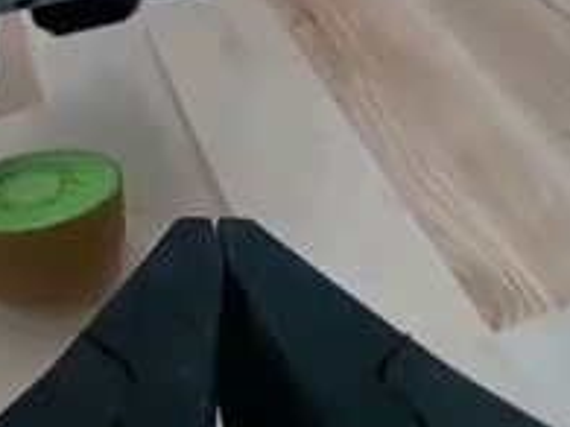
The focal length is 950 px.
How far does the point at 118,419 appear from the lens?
2.44 inches

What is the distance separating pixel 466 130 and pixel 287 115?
0.176 feet

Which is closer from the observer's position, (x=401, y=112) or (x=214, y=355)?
(x=214, y=355)

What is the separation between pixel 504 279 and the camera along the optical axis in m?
0.248

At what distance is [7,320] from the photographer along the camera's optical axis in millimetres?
261

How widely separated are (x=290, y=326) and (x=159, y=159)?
22.3 centimetres

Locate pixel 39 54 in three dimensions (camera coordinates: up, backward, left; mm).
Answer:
(60, -345, 93)

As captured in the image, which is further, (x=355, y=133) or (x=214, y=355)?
(x=355, y=133)

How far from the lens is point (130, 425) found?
6.2 centimetres

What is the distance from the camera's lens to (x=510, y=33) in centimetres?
30.9

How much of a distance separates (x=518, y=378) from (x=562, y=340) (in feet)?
0.048

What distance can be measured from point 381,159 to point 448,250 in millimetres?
38

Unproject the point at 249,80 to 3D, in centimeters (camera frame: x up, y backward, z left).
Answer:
(4.4, -31.4, 1.2)

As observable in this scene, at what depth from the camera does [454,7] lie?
0.323 m

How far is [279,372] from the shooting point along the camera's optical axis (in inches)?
2.99

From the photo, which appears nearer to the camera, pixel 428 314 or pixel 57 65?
pixel 428 314

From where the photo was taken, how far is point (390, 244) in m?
0.261

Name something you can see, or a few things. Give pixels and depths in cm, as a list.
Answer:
- kiwi (33, 223): 23.1 cm
